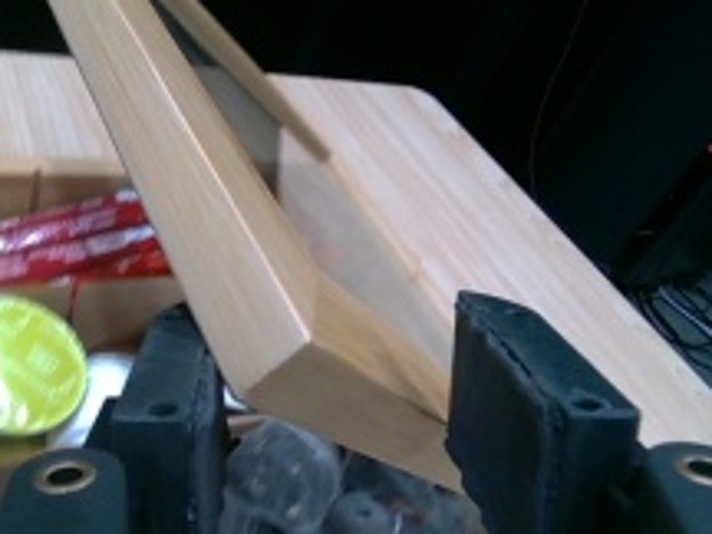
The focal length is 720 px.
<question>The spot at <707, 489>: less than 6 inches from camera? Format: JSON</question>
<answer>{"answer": true}</answer>
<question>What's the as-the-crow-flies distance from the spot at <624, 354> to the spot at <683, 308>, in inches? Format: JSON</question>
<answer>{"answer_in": 63.9}</answer>
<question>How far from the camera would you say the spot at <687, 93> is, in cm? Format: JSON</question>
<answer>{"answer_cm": 153.8}</answer>
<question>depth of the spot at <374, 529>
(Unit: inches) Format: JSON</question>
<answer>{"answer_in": 10.0}</answer>
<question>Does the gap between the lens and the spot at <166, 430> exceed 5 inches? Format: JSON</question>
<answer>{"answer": false}</answer>
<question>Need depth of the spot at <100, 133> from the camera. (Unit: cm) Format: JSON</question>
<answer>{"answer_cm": 45.9}</answer>
